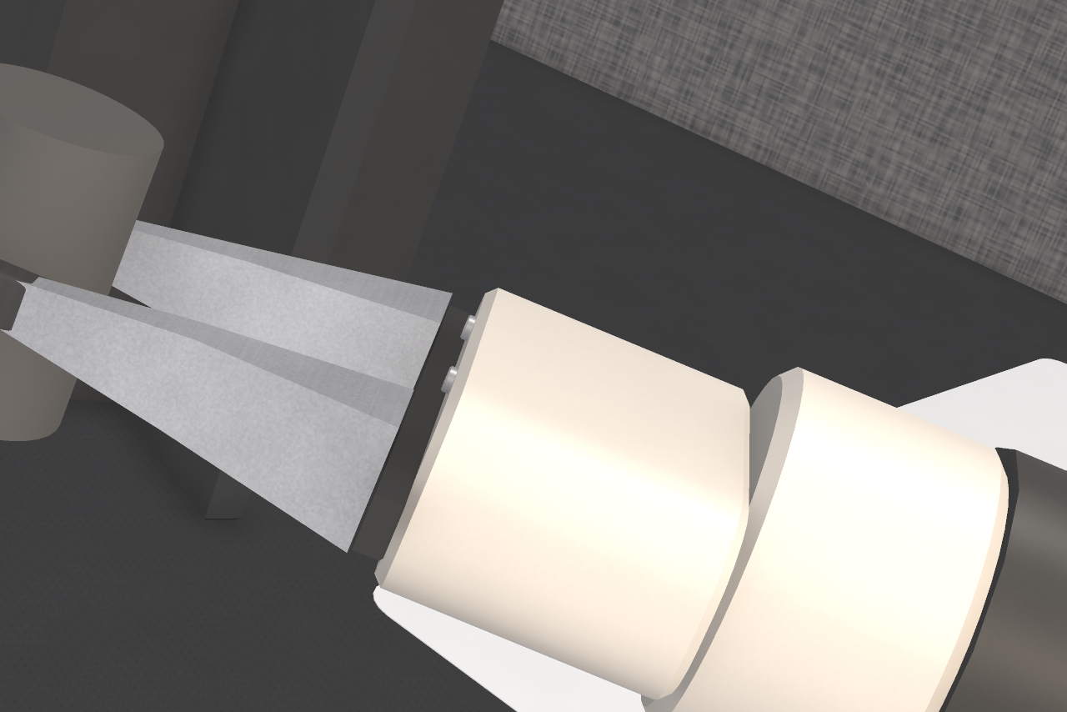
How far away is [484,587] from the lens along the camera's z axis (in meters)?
0.48

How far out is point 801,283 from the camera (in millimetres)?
3320

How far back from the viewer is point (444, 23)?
2429mm

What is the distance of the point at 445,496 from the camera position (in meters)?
0.47

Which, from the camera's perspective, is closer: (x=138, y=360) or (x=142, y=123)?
(x=138, y=360)

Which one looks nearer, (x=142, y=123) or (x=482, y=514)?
(x=482, y=514)

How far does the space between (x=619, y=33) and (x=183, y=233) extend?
10.446 feet

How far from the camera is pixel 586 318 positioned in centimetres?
300.1

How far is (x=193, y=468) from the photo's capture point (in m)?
2.34

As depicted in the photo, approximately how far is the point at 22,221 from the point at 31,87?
0.103 feet

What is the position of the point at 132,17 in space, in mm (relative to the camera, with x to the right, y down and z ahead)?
(-332, -280, 2260)

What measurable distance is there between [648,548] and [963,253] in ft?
10.47

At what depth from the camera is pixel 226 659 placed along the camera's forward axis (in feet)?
7.06

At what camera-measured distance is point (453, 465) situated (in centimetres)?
47.2

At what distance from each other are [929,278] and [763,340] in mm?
458

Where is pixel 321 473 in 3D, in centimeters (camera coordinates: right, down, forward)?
(-3.7, 2.1, 47.9)

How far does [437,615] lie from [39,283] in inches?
8.04

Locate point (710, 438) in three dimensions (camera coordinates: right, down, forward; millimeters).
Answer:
(33, 15, 509)

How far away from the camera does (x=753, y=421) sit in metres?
0.53

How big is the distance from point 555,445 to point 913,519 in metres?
0.07
